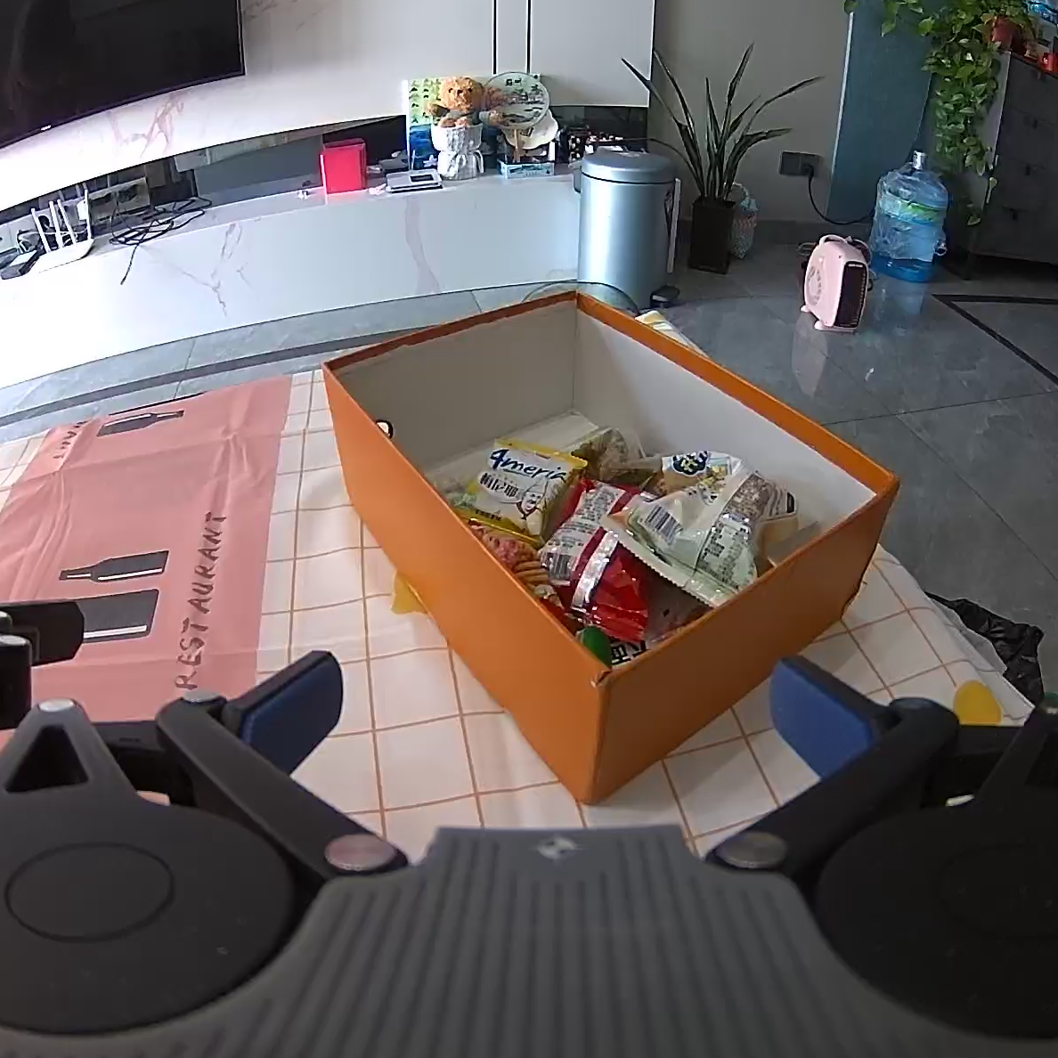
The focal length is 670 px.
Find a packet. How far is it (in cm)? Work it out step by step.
Location: (516, 490)
Edge pixels: (484, 467), (556, 507)
Span in the image = √((556 − 484)² + (507 − 467)²) = 82 px
Actual span ≈ 5.8 cm
Depth = focal length × actual span / span in the image = 670 × 5.8 / 82 = 47.4 cm
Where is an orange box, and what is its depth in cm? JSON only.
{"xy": [525, 369], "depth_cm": 51.7}
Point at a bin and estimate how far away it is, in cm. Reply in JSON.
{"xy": [630, 192], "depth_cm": 152.4}
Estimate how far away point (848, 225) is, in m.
2.26
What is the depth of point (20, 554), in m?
0.42
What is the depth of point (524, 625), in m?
0.27
